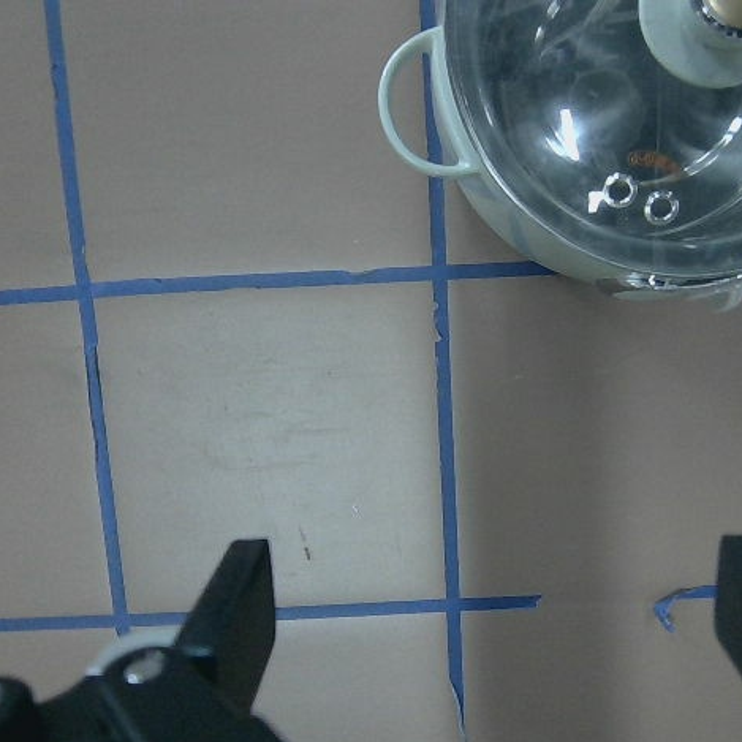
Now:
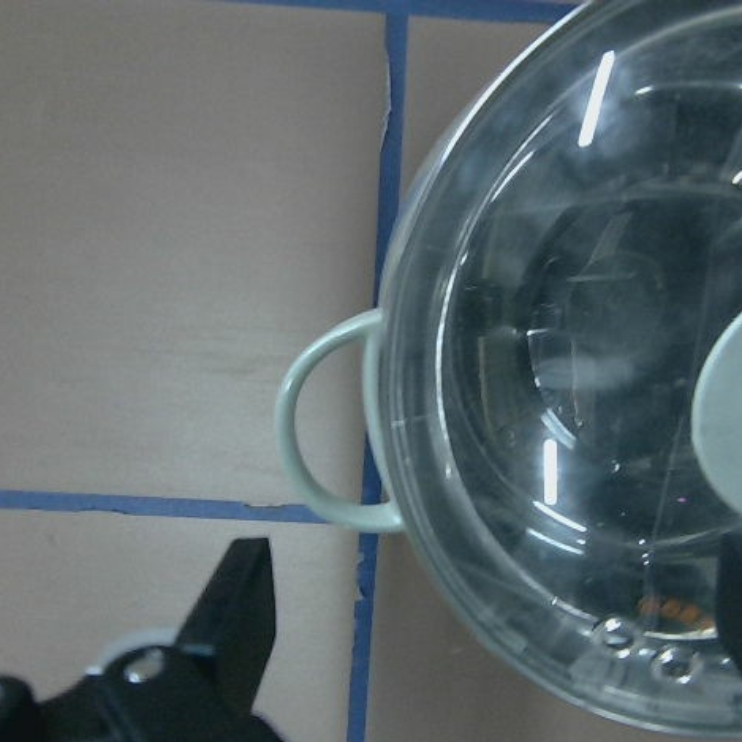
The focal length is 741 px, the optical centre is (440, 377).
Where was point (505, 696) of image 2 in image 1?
[559, 412]
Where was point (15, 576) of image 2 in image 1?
[180, 347]
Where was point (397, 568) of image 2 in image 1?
[464, 312]
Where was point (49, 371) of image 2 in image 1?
[199, 182]
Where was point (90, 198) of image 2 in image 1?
[221, 50]
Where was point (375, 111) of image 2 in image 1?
out of view
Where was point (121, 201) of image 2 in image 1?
[242, 50]
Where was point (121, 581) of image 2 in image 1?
[258, 343]
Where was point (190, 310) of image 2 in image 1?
[296, 125]
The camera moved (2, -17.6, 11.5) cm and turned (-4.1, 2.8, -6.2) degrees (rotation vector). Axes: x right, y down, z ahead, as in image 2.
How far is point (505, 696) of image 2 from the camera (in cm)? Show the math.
In image 1: (559, 412)
Lens distortion: small
Without the rotation = (559, 412) rotated by (4.1, -2.8, 6.2) degrees = (520, 370)
Shift in y = 370 - 696 = -326 px
Pixels from centre = 370 - 377 = -7 px
Depth = (focal length · move down - pixels from centre · move ahead) / shift = (741 · (-17.6) - (-7) · 11.5) / (-326) = (-13041.6 - (-80.5)) / (-326) = -12961.1 / (-326) = 39.8 cm
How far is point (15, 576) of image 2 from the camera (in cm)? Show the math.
In image 1: (180, 347)
Lens distortion: small
Without the rotation = (180, 347) rotated by (4.1, -2.8, 6.2) degrees = (145, 262)
Shift in y = 262 - 576 = -314 px
Pixels from centre = 262 - 377 = -115 px
Depth = (focal length · move down - pixels from centre · move ahead) / shift = (741 · (-17.6) - (-115) · 11.5) / (-314) = (-13041.6 - (-1322.5)) / (-314) = -11719.1 / (-314) = 37.3 cm
